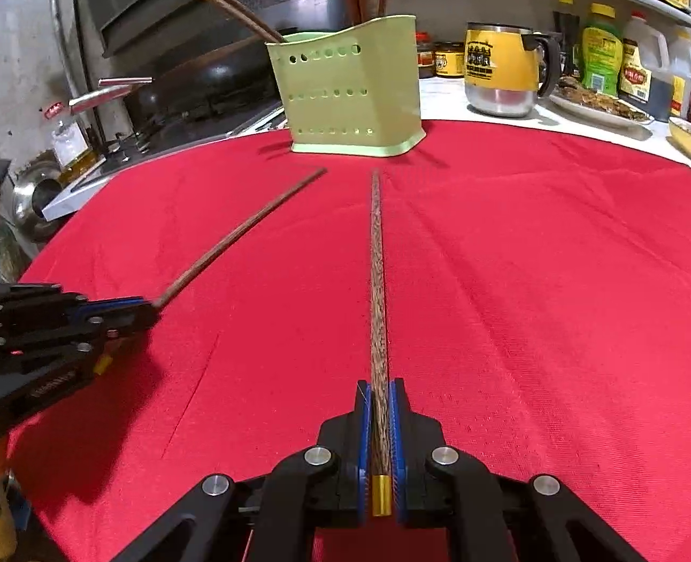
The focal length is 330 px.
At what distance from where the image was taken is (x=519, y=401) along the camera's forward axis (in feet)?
0.374

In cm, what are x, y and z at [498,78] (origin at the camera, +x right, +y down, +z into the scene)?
(18.1, -25.9, 32.4)

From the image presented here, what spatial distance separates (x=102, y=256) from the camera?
292mm

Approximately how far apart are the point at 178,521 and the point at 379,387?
0.094 metres

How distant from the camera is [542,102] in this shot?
425 mm

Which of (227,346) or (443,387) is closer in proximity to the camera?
(443,387)

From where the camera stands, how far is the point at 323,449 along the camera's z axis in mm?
75

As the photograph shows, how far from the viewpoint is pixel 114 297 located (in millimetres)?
228

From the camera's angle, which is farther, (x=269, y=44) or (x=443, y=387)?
(x=269, y=44)

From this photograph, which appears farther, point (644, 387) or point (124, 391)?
point (124, 391)

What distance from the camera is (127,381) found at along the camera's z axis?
161 millimetres

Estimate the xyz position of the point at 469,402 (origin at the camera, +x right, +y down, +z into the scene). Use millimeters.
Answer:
(49, 49, 119)

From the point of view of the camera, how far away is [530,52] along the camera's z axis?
0.954 ft

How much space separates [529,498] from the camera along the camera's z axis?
0.175 feet

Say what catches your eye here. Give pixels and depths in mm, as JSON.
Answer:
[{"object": "red cloth", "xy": [562, 293], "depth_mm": 147}, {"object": "white counter", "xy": [614, 136], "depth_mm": 314}, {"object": "pale green utensil holder", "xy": [353, 89], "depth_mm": 264}]

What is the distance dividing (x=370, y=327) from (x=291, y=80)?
0.888 feet

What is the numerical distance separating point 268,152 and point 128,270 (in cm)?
21.0
